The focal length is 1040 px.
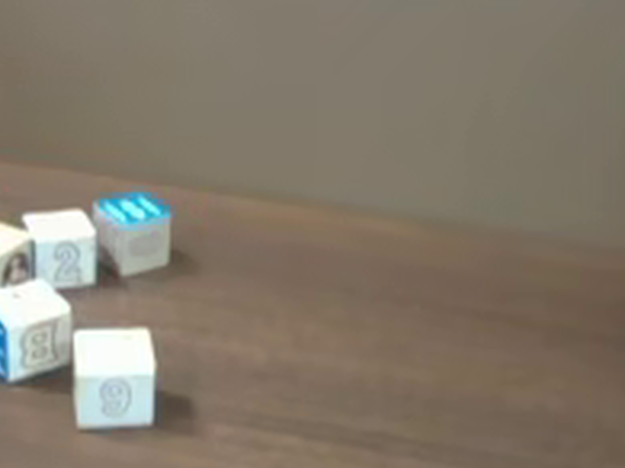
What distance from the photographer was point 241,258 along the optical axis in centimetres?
56.4

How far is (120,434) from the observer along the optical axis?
0.412 m

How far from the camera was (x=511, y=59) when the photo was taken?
594mm

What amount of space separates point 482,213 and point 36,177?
272 mm

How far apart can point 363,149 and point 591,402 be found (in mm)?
223

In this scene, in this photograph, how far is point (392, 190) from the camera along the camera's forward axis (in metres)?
0.636

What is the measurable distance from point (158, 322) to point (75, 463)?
0.112 metres

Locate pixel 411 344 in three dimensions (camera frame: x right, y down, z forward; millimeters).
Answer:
(48, 53, 501)

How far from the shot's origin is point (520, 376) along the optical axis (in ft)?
1.588

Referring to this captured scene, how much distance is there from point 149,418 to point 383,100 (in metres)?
0.269

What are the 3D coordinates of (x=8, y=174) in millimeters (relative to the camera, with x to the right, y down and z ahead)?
(-186, -36, 635)

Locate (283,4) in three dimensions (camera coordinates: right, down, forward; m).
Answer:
(-0.016, -0.131, 0.596)

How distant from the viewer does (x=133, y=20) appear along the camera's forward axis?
610mm

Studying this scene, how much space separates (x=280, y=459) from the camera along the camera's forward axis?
41.0 centimetres

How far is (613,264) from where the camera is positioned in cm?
60.5

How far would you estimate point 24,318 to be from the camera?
1.408 ft
